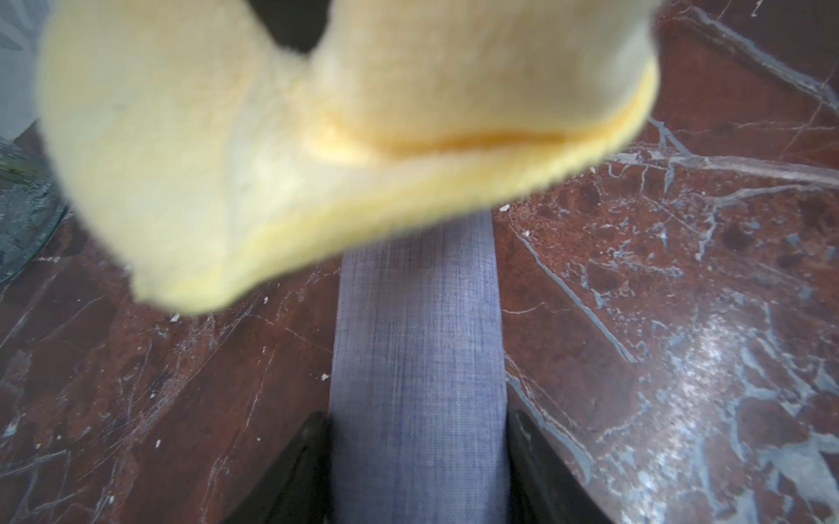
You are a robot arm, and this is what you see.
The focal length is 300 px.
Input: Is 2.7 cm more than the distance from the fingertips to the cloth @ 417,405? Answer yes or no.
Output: yes
